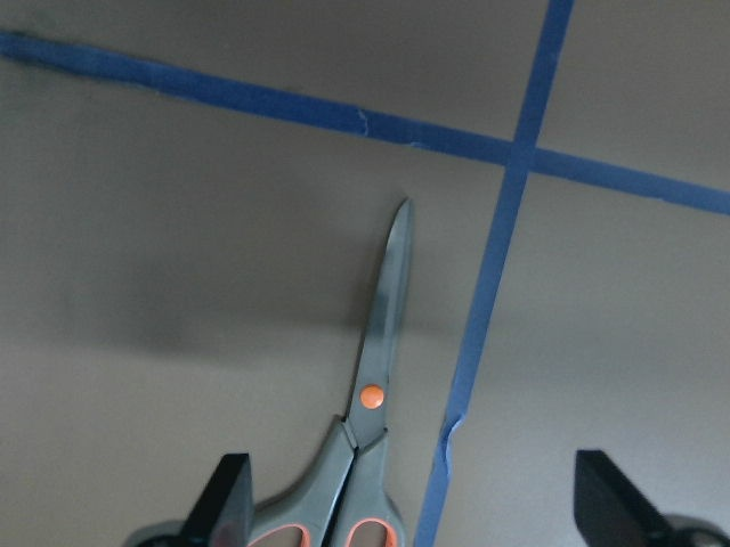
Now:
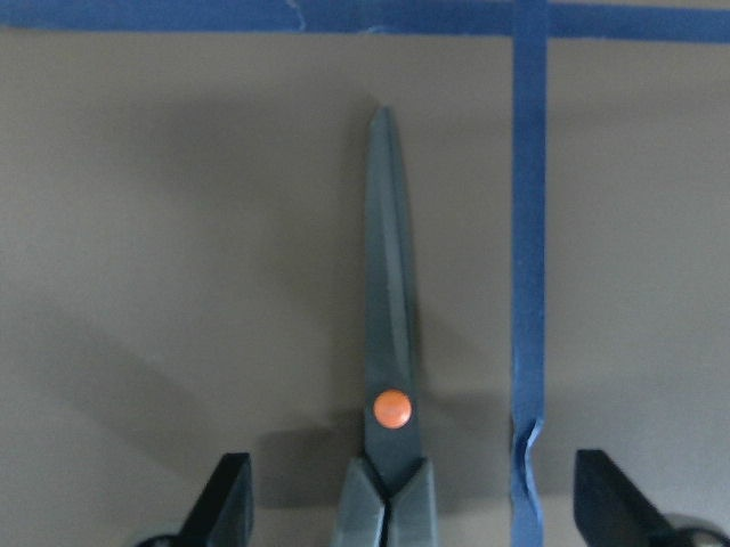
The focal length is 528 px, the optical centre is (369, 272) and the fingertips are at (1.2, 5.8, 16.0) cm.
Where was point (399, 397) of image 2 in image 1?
[377, 390]
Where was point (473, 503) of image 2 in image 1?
[409, 461]
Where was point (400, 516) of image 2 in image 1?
[362, 462]
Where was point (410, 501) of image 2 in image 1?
[370, 454]
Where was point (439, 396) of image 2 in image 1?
[403, 392]
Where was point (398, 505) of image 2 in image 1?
[362, 454]
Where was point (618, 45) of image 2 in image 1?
[575, 184]
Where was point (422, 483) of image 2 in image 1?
[380, 444]
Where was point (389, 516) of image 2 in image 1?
[355, 460]
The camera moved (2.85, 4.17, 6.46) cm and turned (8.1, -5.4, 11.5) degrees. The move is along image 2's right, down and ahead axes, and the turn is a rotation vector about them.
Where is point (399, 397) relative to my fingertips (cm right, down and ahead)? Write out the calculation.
Match in image 1: (377, 390)
Lens distortion: small
Corrected for the turn = (377, 390) rotated by (-8.1, 5.4, -11.5) degrees = (461, 463)
Disparity in y = 463 - 397 = 66 px
Pixels from centre = 463 - 272 = 191 px
Depth = (focal length × move down - pixels from centre × move ahead) / disparity = (528 × 4.17 - 191 × 6.46) / 66 = (2201.76 - 1233.86) / 66 = 967.9 / 66 = 14.7 cm
Right of the camera = (x - centre x) × depth / focal length = (399 - 369) × 14.7 / 528 = 0.8 cm
Down from the camera = (y - centre y) × depth / focal length = (397 - 272) × 14.7 / 528 = 3.5 cm
Offset = (right, down, depth) - fingertips = (0.8, 3.5, 14.7) - (1.2, 5.8, 16.0) = (-0.4, -2.3, -1.3) cm
Would the fingertips close on that exact spot? no
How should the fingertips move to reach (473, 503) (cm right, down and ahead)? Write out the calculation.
Match in image 1: (409, 461)
Lens distortion: small
Corrected for the turn = (409, 461) rotated by (-8.1, 5.4, -11.5) degrees = (511, 535)
Disparity in x = 511 - 473 = 38 px
Pixels from centre = 511 - 369 = 142 px
Depth = (focal length × move right - pixels from centre × move ahead) / disparity = (528 × 2.85 - 142 × 6.46) / 38 = (1504.8 - 917.32) / 38 = 587.48 / 38 = 15.5 cm
Right of the camera = (x - centre x) × depth / focal length = (473 - 369) × 15.5 / 528 = 3.1 cm
Down from the camera = (y - centre y) × depth / focal length = (503 - 272) × 15.5 / 528 = 6.8 cm
Offset = (right, down, depth) - fingertips = (3.1, 6.8, 15.5) - (1.2, 5.8, 16.0) = (1.9, 1.0, -0.5) cm
Would the fingertips close on that exact spot? yes
